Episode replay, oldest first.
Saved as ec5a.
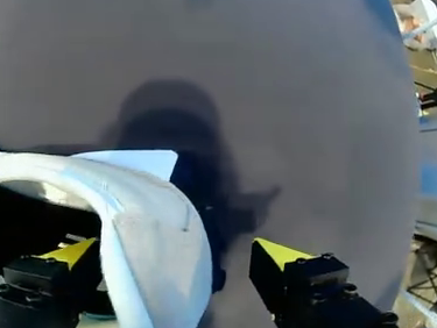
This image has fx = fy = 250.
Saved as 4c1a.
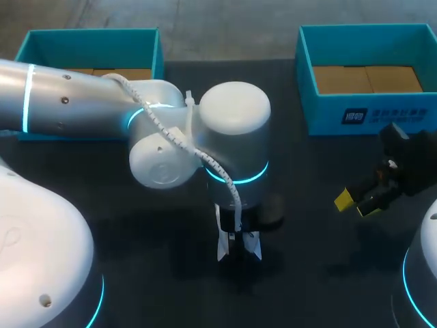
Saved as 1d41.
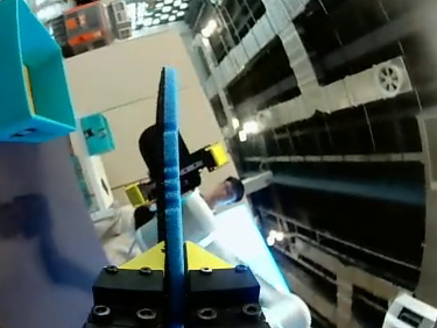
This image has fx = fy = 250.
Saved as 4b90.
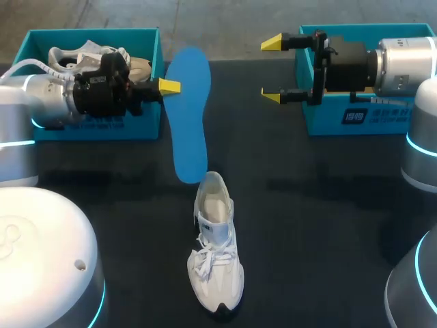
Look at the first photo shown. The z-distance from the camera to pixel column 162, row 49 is 0.16m.
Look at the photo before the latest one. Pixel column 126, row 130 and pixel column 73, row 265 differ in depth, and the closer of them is pixel column 73, row 265.
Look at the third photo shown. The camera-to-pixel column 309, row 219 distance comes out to 5.84m.
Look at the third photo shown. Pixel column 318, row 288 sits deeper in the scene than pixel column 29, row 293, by 5.55m.
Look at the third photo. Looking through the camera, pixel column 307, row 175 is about 5.73m away.
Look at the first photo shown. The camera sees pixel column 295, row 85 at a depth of 0.18m.
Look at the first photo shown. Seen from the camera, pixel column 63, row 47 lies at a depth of 0.14m.
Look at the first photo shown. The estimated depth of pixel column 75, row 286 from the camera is 0.07m.
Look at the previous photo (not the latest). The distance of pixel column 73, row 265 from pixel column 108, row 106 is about 2.07m.
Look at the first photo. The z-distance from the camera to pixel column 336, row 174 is 0.19m.
